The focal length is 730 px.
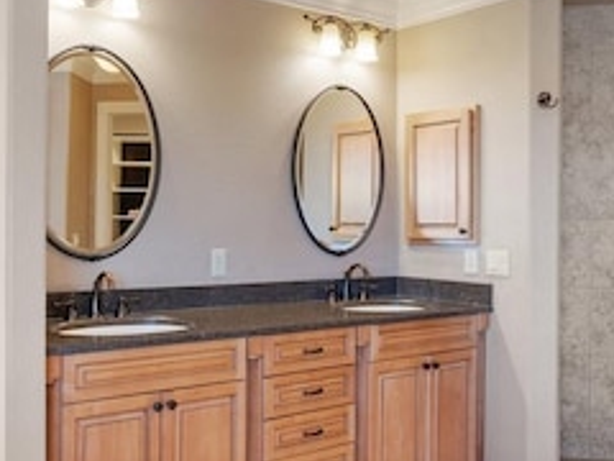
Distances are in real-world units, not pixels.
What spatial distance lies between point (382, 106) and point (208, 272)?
52.8 inches

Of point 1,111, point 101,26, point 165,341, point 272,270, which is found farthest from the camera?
point 272,270

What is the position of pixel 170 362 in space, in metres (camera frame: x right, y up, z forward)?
(-0.46, -0.44, 2.39)

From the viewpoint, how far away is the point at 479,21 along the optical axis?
3.56 metres

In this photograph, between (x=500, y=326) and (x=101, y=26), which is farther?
(x=500, y=326)

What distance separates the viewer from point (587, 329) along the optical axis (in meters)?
3.98

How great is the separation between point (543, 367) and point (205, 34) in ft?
6.85

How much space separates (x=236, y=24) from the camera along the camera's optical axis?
3276 millimetres

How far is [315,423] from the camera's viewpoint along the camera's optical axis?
2842 mm

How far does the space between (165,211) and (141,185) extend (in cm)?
16

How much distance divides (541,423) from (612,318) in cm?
92

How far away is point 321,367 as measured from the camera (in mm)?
2849

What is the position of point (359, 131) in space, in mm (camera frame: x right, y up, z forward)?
(247, 501, 3738)

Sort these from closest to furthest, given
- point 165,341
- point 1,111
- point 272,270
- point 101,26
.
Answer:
point 1,111, point 165,341, point 101,26, point 272,270

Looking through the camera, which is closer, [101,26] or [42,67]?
[42,67]

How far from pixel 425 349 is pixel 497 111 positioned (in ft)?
3.81

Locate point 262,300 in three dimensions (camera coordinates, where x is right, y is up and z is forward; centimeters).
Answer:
(-22, -32, 336)

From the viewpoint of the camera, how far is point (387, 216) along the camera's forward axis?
386 cm

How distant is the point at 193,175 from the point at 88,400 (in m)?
1.22

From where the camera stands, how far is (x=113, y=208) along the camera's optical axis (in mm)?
2887

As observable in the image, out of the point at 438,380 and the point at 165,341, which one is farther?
the point at 438,380

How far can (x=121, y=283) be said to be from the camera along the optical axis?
292 cm

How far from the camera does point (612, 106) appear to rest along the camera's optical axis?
13.0 feet
